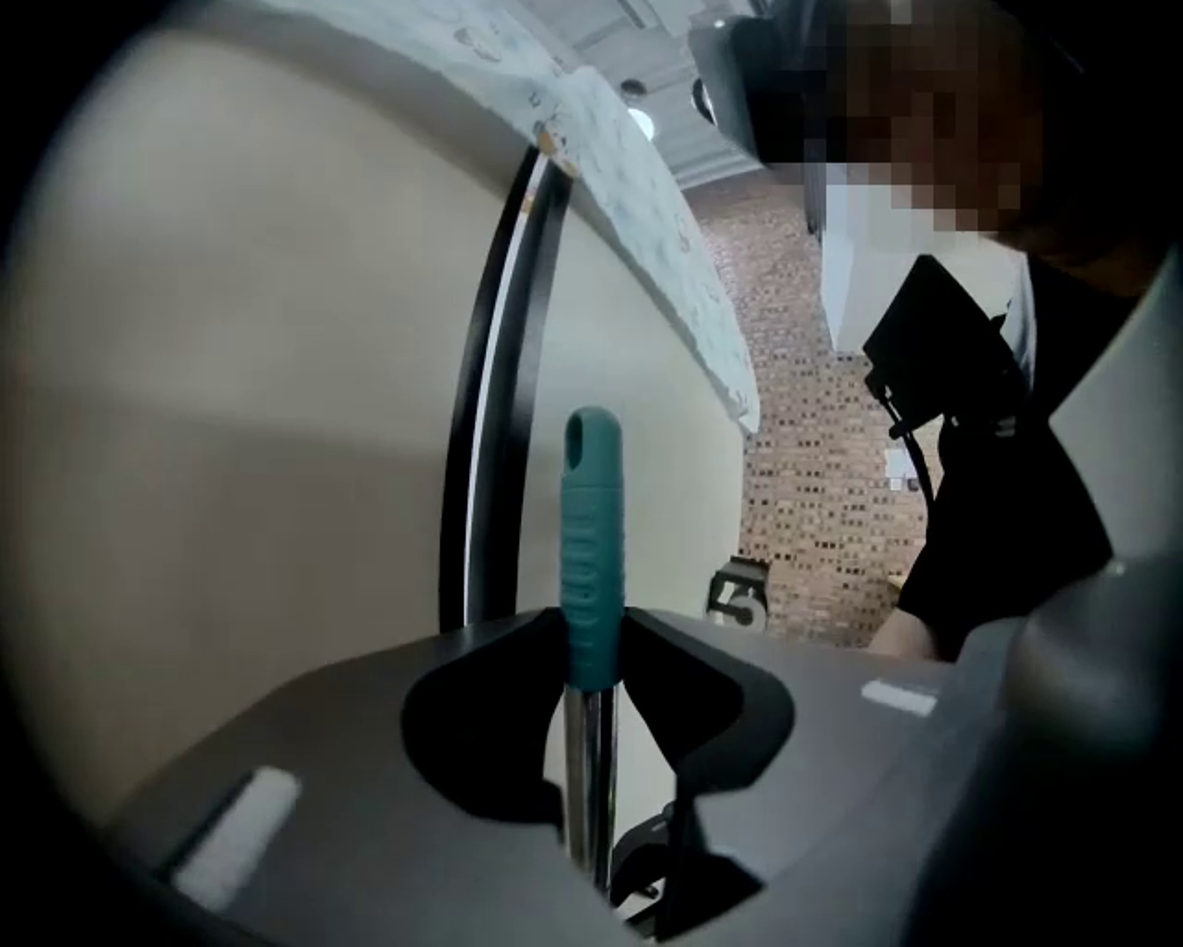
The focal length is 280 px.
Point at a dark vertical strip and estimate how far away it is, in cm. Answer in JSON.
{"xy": [500, 491], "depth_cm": 13.7}
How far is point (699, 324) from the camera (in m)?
0.41
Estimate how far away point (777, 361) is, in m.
2.07
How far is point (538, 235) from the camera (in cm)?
15.2
